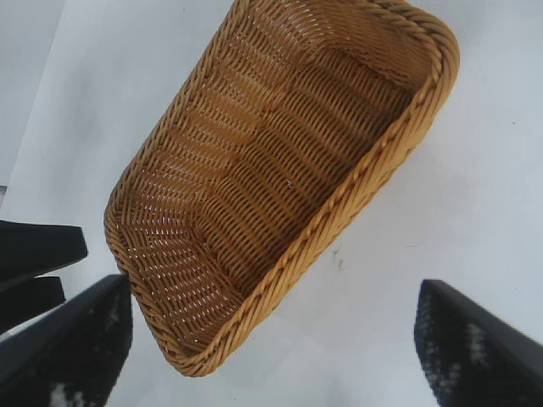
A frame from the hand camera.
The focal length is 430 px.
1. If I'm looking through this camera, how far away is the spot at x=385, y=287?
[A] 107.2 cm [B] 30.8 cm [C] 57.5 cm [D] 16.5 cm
[B] 30.8 cm
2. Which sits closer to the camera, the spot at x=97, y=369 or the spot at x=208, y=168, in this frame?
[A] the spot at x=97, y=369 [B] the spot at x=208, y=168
[A] the spot at x=97, y=369
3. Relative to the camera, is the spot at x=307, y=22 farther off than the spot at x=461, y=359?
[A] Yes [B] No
[A] Yes
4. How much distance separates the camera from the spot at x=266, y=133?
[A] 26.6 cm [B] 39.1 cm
[B] 39.1 cm
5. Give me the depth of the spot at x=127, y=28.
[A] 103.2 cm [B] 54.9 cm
[B] 54.9 cm
